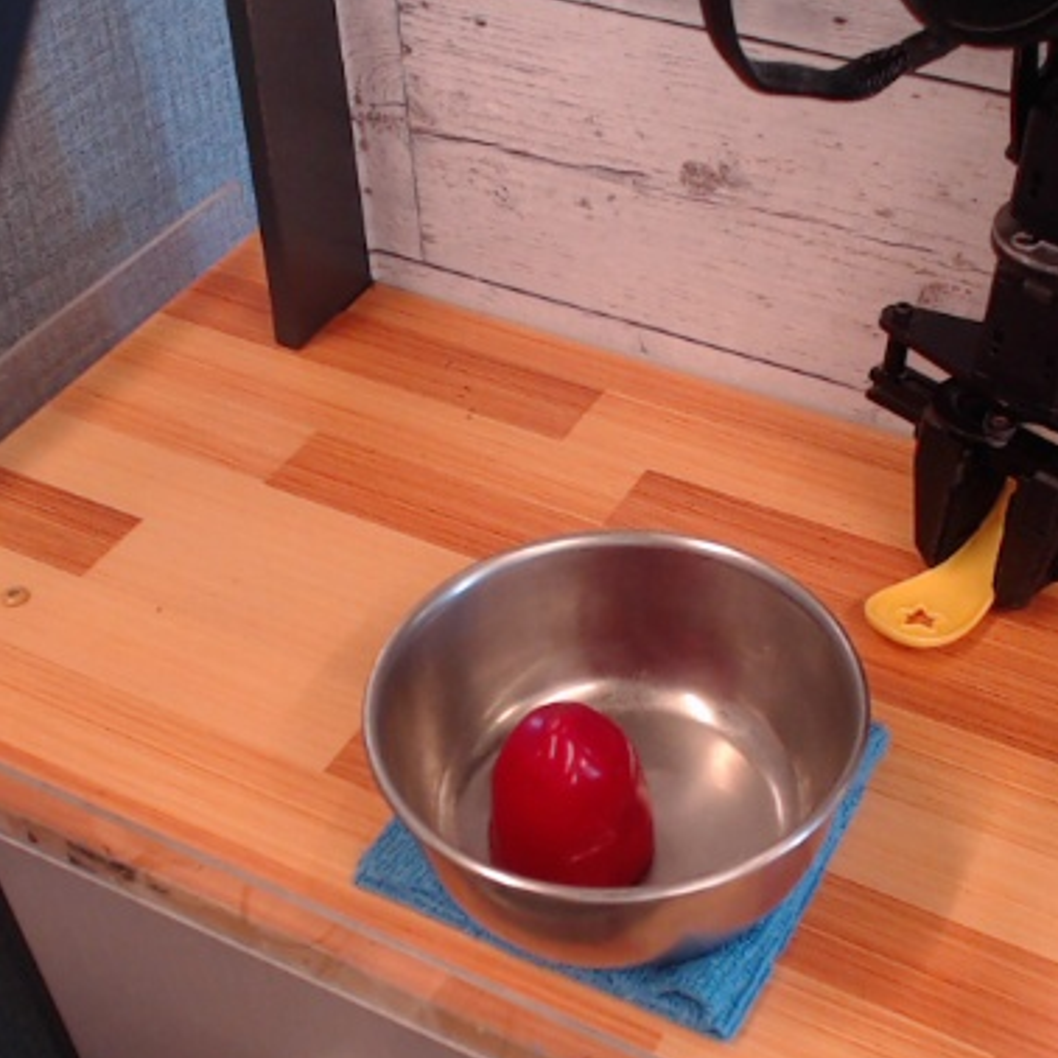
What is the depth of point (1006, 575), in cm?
47.9
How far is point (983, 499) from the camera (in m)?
0.50
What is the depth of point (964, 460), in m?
0.48
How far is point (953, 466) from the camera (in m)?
0.48
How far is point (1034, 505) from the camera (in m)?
0.46
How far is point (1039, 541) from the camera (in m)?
0.46
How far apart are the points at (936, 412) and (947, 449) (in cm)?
1.1
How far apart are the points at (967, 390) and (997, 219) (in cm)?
5.6
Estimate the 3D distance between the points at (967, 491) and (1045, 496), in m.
0.04
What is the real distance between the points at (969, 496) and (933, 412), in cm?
3.4
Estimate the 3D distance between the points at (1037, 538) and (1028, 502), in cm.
1.1
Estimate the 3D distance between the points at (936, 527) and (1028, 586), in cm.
3.3
